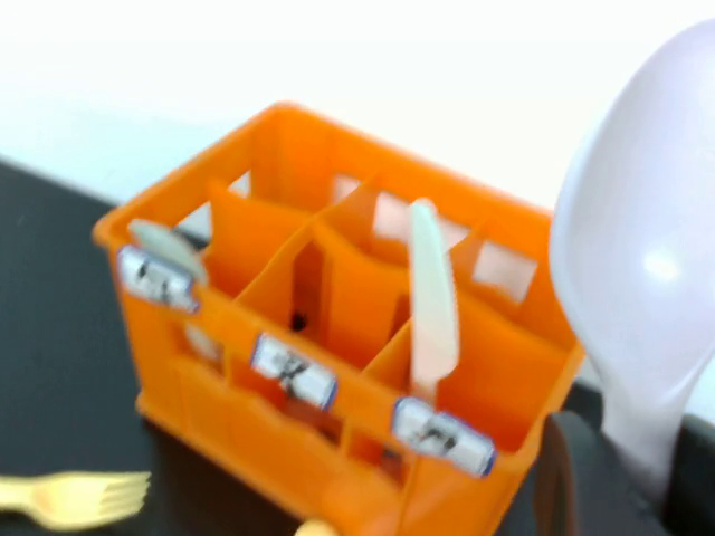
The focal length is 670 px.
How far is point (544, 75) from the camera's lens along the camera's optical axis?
34.8 centimetres

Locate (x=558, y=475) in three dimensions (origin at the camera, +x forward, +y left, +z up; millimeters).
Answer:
(101, -31, -30)

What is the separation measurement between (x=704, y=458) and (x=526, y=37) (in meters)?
0.284

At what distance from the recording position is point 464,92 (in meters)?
0.371

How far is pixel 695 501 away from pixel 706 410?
0.348 metres

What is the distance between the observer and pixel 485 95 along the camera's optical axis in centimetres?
36.7

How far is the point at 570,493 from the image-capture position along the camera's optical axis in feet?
0.297

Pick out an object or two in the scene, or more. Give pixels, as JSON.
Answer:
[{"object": "pale spoon", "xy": [642, 280]}]

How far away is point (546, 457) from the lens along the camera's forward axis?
111 millimetres

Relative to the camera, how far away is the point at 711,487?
3.94 inches

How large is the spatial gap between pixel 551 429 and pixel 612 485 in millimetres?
20

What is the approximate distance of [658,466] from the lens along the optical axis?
11.4 centimetres

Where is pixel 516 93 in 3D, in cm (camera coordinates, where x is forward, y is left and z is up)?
(35.9, -9.0, 9.7)

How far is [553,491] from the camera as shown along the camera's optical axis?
0.104 m
